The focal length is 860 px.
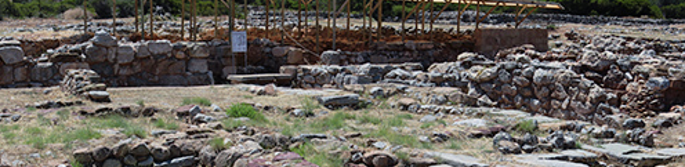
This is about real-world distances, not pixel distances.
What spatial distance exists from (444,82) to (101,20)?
22.3 m

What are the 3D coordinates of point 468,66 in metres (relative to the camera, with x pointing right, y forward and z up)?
(2.50, 16.86, 0.32)

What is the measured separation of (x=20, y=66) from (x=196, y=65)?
396 centimetres

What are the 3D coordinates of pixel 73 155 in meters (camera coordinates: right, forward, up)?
(-2.75, 9.01, -0.75)

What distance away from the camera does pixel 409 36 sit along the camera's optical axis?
26.8 m

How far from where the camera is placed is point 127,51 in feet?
63.4

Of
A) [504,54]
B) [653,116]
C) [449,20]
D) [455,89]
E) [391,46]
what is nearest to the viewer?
[653,116]

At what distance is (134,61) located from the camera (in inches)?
772

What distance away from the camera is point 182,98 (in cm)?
1506

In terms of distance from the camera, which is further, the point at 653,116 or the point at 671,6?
the point at 671,6

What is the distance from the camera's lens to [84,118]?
12.3 m

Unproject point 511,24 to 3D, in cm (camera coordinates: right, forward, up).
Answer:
(807, 4064, 281)

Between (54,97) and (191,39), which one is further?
(191,39)

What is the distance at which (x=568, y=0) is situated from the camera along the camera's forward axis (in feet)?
149

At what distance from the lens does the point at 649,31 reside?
117 ft

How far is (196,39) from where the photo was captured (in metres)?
23.0

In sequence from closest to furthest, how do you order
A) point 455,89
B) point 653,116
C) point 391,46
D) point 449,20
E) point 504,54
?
1. point 653,116
2. point 455,89
3. point 504,54
4. point 391,46
5. point 449,20

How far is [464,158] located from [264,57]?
47.6 feet

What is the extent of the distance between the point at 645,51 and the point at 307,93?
27.7 ft

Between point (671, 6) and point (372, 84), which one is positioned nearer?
point (372, 84)

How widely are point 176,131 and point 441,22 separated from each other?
104 feet

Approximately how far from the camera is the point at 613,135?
1068 cm

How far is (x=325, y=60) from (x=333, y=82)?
9.75 ft
